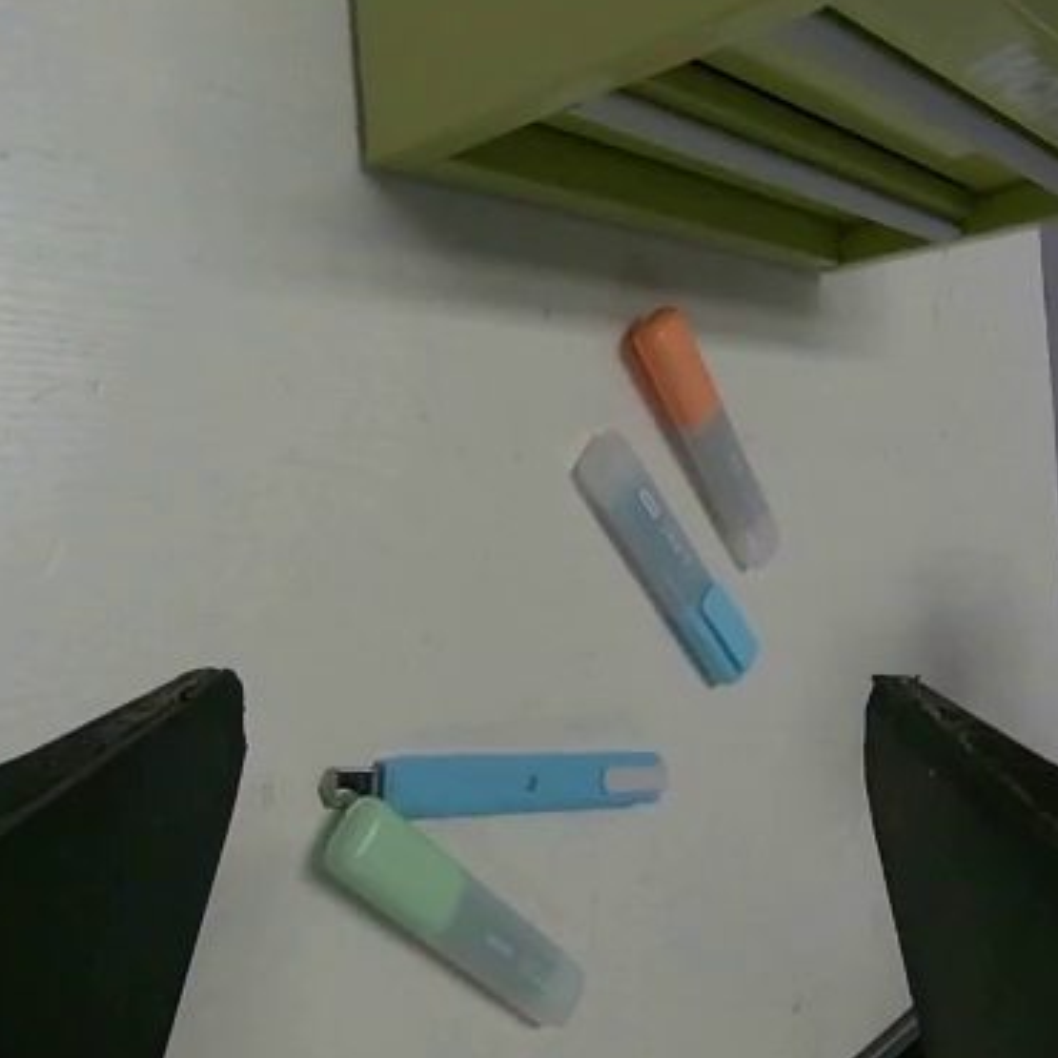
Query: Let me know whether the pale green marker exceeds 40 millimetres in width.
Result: nope
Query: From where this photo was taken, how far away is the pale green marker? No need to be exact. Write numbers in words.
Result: three hundred nine millimetres
